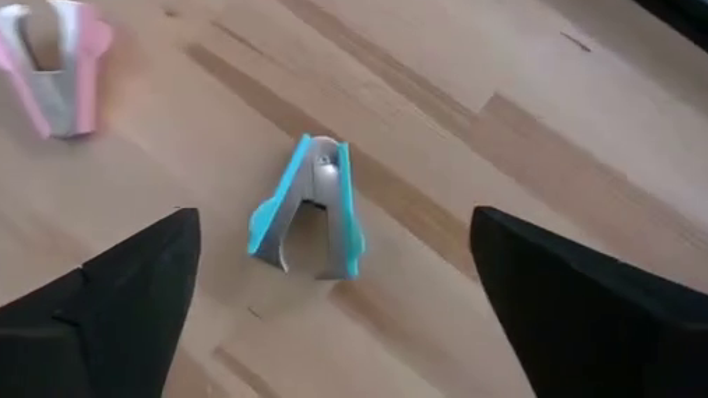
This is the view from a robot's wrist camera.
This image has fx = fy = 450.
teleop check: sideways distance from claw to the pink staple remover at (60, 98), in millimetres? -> 112 mm to the left, roughly.
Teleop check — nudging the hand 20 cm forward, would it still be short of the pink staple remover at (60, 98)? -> no
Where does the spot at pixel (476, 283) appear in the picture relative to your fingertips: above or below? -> The spot at pixel (476, 283) appears below the fingertips in the picture.
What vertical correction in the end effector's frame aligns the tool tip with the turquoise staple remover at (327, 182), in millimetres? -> You'd move 21 mm down.
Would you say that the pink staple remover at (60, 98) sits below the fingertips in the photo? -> No.
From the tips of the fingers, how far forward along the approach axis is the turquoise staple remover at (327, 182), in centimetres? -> 6.9 cm from the fingertips.
